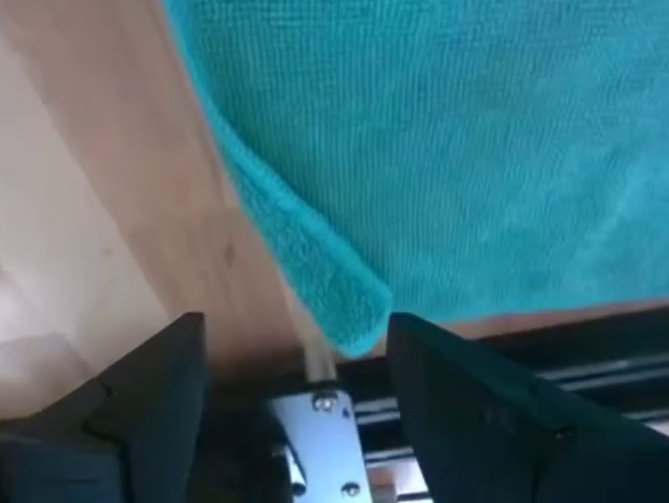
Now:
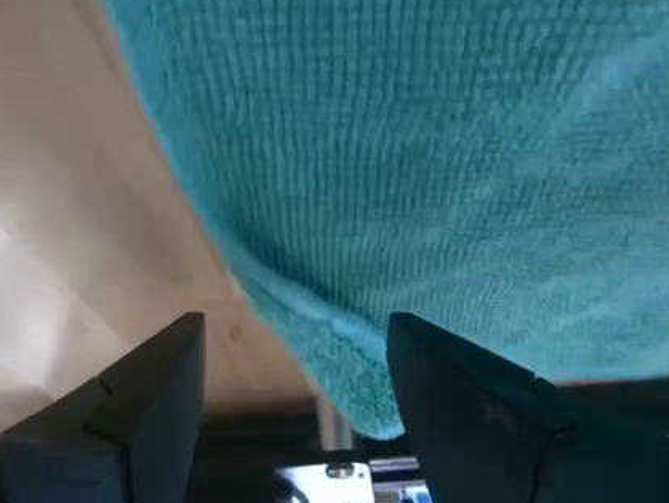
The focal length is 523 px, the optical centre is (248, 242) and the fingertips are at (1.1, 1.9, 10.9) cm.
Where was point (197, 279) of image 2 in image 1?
[198, 186]
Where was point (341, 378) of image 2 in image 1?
[314, 283]
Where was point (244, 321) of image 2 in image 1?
[237, 237]
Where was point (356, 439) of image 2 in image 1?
[337, 366]
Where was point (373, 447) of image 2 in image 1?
[356, 381]
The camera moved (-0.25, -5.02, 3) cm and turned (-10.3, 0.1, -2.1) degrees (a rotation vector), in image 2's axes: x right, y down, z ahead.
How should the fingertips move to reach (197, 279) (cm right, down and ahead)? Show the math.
Same point in image 1: (198, 186)
Lens distortion: small
Corrected for the turn = (198, 186) rotated by (10.3, -0.1, 2.1) degrees = (199, 86)
Disparity in y = 86 - 279 = -193 px
Pixels from centre = 86 - 242 = -156 px
Depth = (focal length × move down - pixels from centre × move ahead) / disparity = (523 × (-5.02) - (-156) × 3) / (-193) = (-2625.46 - (-468)) / (-193) = -2157.46 / (-193) = 11.2 cm
Right of the camera = (x - centre x) × depth / focal length = (197 - 248) × 11.2 / 523 = -1.1 cm
Down from the camera = (y - centre y) × depth / focal length = (279 - 242) × 11.2 / 523 = 0.8 cm
Offset = (right, down, depth) - fingertips = (-1.1, 0.8, 11.2) - (1.1, 1.9, 10.9) = (-2.2, -1.1, 0.3) cm
Between the fingers? maybe
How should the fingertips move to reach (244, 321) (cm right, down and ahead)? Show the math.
Same point in image 1: (237, 237)
Lens distortion: small
Corrected for the turn = (237, 237) rotated by (10.3, -0.1, 2.1) degrees = (238, 141)
Disparity in y = 141 - 321 = -180 px
Pixels from centre = 141 - 242 = -101 px
Depth = (focal length × move down - pixels from centre × move ahead) / disparity = (523 × (-5.02) - (-101) × 3) / (-180) = (-2625.46 - (-303)) / (-180) = -2322.46 / (-180) = 12.9 cm
Right of the camera = (x - centre x) × depth / focal length = (244 - 248) × 12.9 / 523 = -0.1 cm
Down from the camera = (y - centre y) × depth / focal length = (321 - 242) × 12.9 / 523 = 1.9 cm
Offset = (right, down, depth) - fingertips = (-0.1, 1.9, 12.9) - (1.1, 1.9, 10.9) = (-1.2, 0.0, 2.0) cm
Between the fingers? no
